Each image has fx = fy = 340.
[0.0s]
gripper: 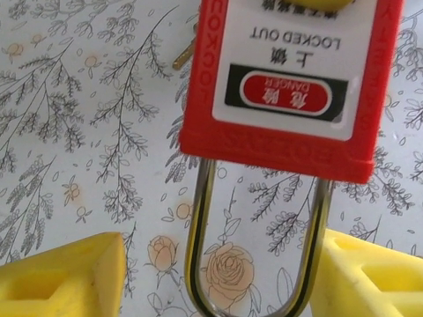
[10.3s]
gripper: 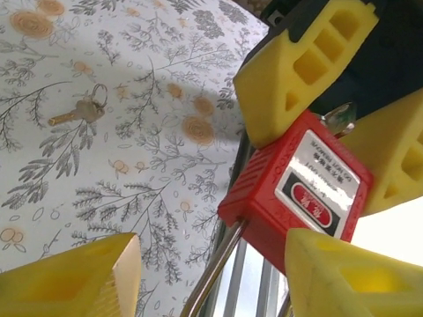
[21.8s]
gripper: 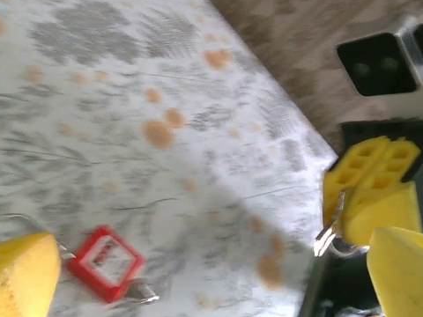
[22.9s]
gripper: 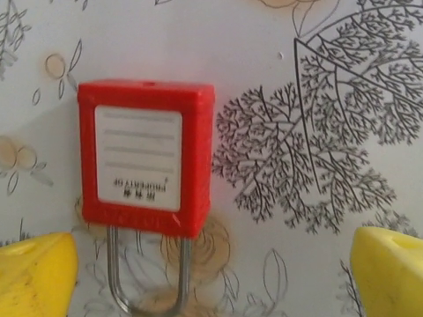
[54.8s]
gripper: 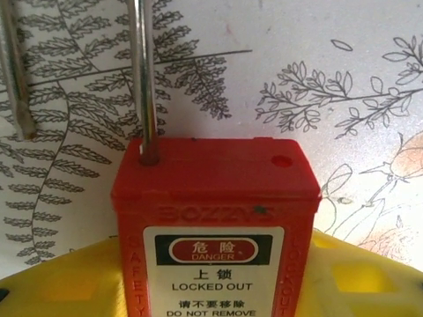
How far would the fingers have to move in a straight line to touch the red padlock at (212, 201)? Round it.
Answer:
Something like 4 cm.
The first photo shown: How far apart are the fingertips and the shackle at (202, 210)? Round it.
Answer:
My estimate: 2 cm.
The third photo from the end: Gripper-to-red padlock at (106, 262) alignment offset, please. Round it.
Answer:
Translate 8 cm to the left and 14 cm down.
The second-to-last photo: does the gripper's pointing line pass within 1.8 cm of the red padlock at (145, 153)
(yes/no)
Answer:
No
